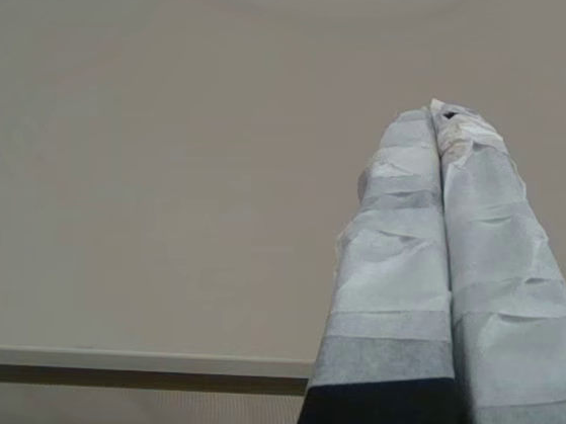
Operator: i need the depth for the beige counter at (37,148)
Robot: 273 millimeters, roughly.
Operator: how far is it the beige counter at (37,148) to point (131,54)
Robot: Best guess: 59 millimeters.
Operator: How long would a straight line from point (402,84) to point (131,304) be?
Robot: Estimated: 140 millimeters.
